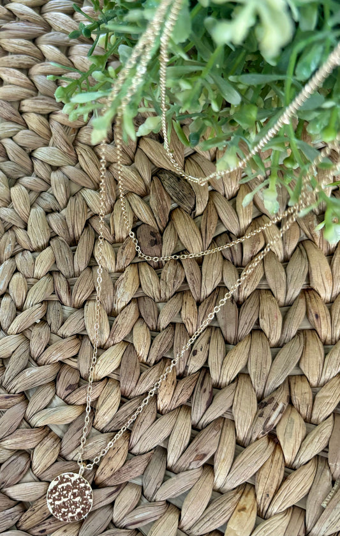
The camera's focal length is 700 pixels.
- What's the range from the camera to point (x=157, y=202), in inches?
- 9.6 inches
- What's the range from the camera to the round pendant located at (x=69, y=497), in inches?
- 8.3 inches
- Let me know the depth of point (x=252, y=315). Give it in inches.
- 8.8 inches
